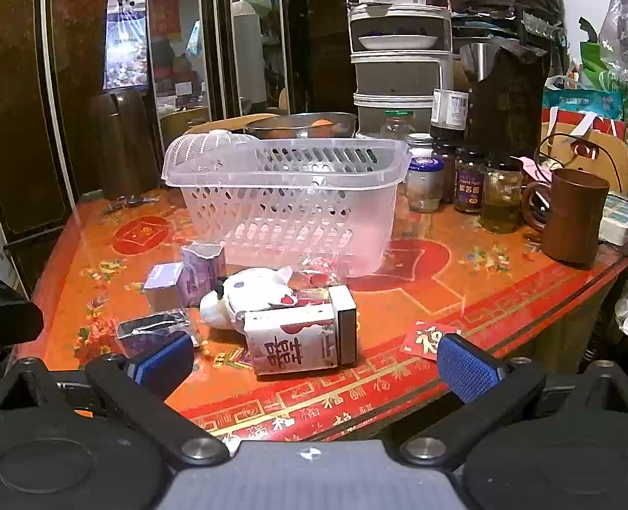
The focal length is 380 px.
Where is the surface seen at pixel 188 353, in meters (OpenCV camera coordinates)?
(-0.042, 0.033, 0.120)

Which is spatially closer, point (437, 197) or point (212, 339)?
point (212, 339)

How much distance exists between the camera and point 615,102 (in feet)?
2.364

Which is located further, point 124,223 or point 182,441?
point 124,223

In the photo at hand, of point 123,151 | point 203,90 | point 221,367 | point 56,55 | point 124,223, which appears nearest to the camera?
point 221,367

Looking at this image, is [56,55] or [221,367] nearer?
[221,367]

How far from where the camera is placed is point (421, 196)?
59.5 cm

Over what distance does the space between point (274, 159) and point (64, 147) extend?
3.283 feet

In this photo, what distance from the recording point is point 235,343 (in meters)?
0.353

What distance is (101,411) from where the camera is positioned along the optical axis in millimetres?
77

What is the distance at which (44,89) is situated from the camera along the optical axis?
3.201ft

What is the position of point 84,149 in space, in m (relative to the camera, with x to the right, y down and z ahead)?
(-0.807, -0.366, 1.134)

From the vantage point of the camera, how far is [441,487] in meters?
0.047

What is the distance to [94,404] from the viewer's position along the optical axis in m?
0.077

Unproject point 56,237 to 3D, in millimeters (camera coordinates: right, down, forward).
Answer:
(-952, -59, 1186)

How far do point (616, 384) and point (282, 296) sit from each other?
0.930ft

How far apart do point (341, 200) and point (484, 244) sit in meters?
0.236

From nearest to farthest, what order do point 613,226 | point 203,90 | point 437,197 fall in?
1. point 613,226
2. point 437,197
3. point 203,90

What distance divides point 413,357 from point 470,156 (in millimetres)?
366

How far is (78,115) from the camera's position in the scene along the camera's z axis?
1.075m

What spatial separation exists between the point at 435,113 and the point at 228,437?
588mm

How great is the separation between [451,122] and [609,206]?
0.310 m

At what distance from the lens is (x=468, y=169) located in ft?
1.803
